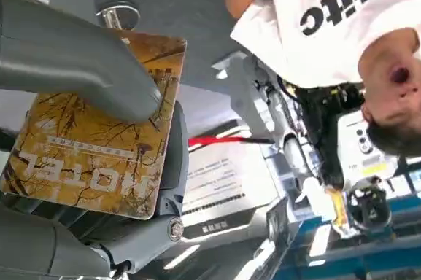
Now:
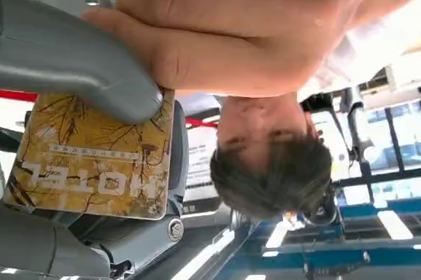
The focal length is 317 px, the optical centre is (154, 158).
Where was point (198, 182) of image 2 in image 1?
[225, 196]
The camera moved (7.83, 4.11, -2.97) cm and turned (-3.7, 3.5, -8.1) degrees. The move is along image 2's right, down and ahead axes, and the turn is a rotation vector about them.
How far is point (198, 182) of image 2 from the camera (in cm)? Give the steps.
Match in image 1: (225, 196)
Lens distortion: small
Corrected for the turn = (225, 196) rotated by (3.7, -3.5, 8.1) degrees = (200, 183)
Parallax in x = 200 − 198 = 2 px, too small to triangulate
Depth ≈ 772.1 cm
